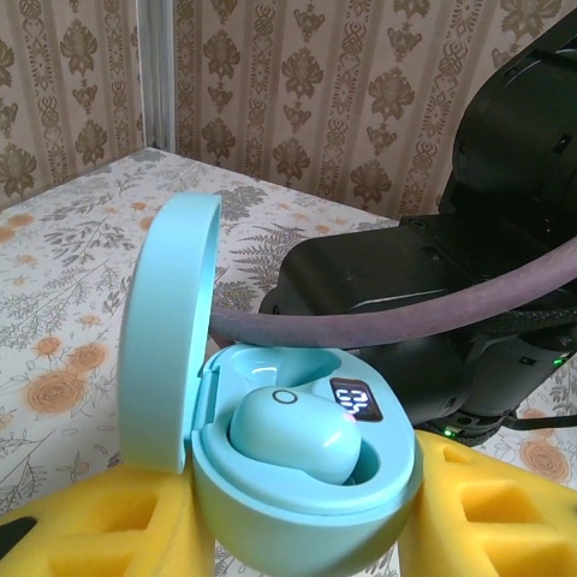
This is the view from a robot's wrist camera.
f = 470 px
Query: To head to the lid, should the charging case at pixel [287, 523] move down or up in the image?
(1) up
(2) down
Result: (1)
Query: Hey, the place where the charging case at pixel [287, 523] is: how would the earbud at pixel [285, 427] have to move to get there, in the camera's left/right, up/down and forward/back?
Result: Right: 0 mm, down: 11 mm, back: 8 mm
Query: Moving the lid toward the charging case at pixel [287, 523]: is that a move to the left or to the right in this view?
(1) left
(2) right
Result: (2)
